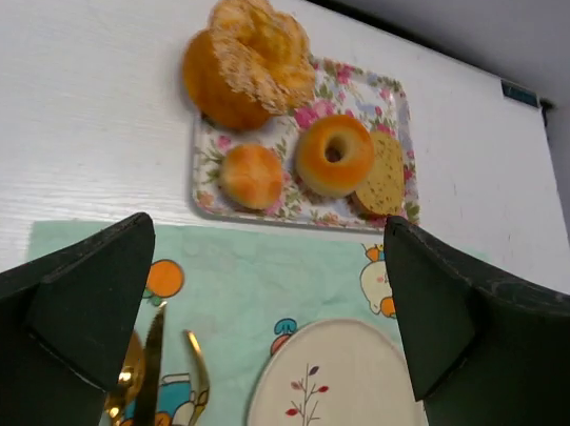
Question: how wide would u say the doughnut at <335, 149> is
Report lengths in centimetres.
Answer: 8.9 cm.

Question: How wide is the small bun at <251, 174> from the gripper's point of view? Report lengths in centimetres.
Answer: 6.1 cm.

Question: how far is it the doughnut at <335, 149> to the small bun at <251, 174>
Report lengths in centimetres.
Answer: 10.5 cm.

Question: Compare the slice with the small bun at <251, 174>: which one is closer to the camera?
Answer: The small bun.

